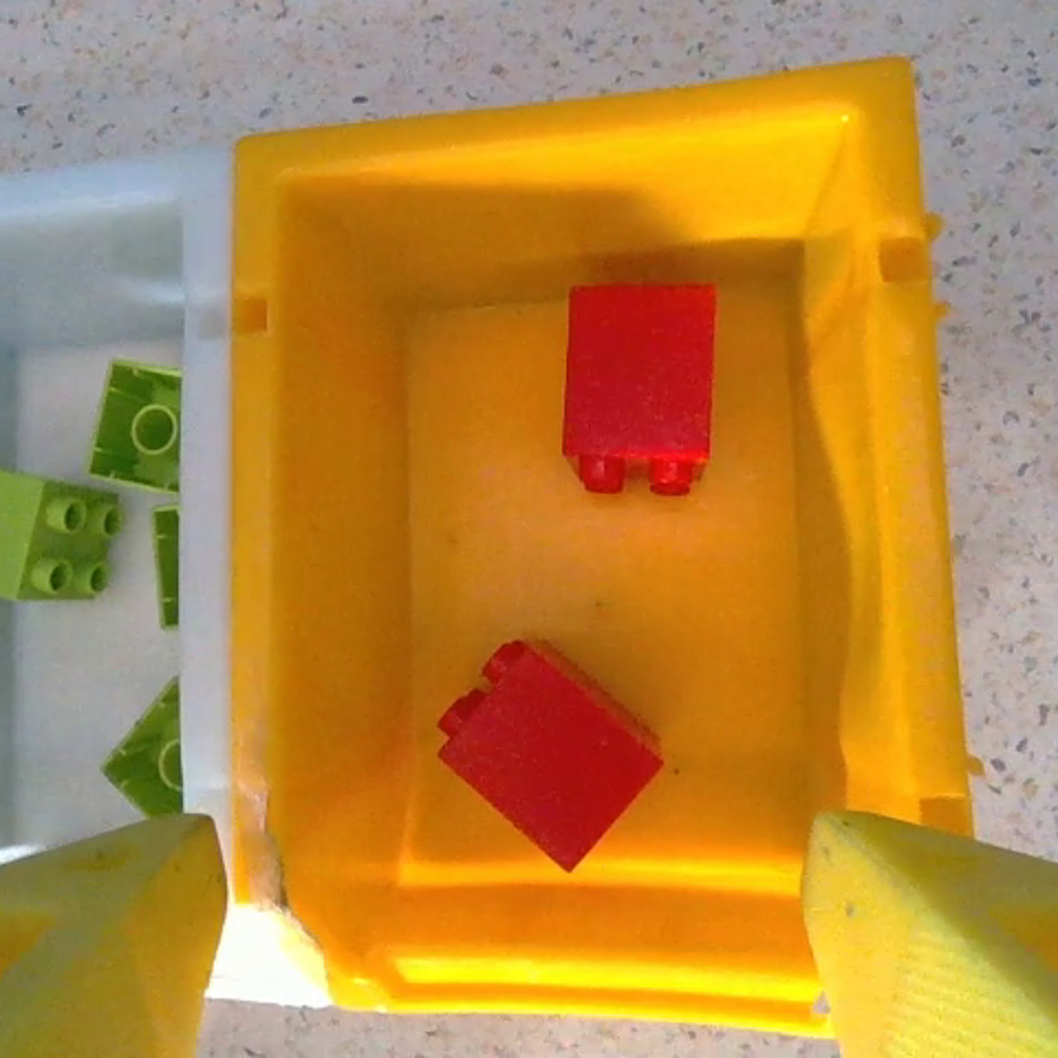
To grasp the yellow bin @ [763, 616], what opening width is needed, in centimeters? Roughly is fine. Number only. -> 12
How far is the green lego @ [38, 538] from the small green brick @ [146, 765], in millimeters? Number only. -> 65
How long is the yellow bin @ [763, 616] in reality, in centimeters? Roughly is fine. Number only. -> 17
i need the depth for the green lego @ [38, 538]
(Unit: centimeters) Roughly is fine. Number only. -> 22
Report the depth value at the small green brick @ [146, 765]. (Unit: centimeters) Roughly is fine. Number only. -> 22
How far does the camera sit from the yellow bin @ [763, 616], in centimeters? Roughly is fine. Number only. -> 21
